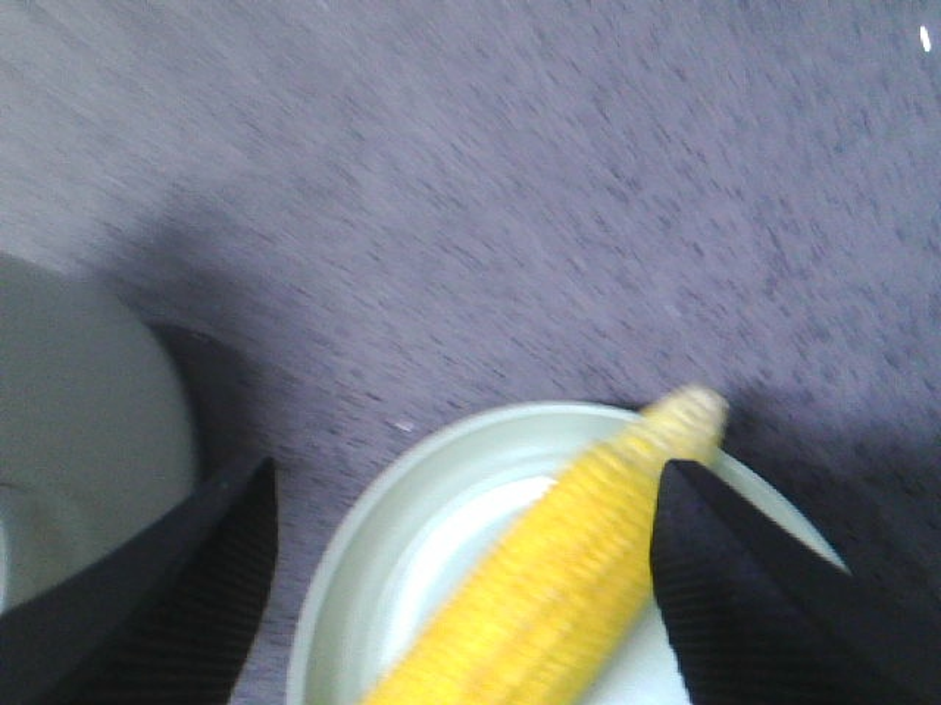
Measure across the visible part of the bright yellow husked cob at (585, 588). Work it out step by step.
True size ≈ 4.2 cm
Edges: (511, 526), (628, 624)
Size in the image = √((628 − 511)² + (624 − 526)²) = 153 px
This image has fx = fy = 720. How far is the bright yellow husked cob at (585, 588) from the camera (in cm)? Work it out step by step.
Distance = focal length × true size / size in the image = 720 × 4.2 / 153 = 19.8 cm
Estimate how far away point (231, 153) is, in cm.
40.7
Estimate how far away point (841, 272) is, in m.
0.25
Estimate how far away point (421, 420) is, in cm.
30.2
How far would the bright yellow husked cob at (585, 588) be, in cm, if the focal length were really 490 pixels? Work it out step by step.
Distance = focal length × true size / size in the image = 490 × 4.2 / 153 = 13.5 cm
